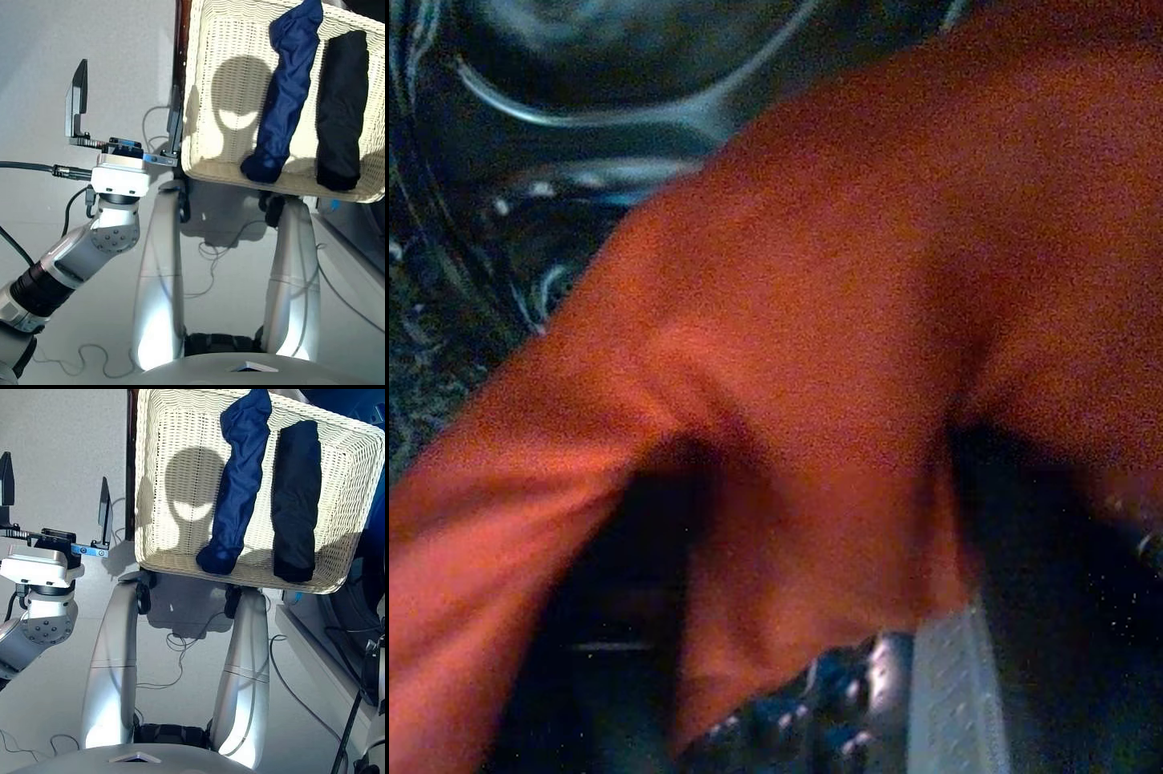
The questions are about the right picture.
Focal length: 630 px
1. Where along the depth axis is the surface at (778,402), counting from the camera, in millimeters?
Around 91 millimeters.
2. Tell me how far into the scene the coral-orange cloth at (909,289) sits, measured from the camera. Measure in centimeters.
9.0 centimeters.
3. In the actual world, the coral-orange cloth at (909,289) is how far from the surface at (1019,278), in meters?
Close to 0.017 meters.
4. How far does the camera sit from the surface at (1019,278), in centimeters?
9.3 centimeters or so.
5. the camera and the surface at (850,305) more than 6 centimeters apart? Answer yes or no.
Yes.
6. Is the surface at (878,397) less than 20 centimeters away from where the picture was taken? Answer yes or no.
Yes.
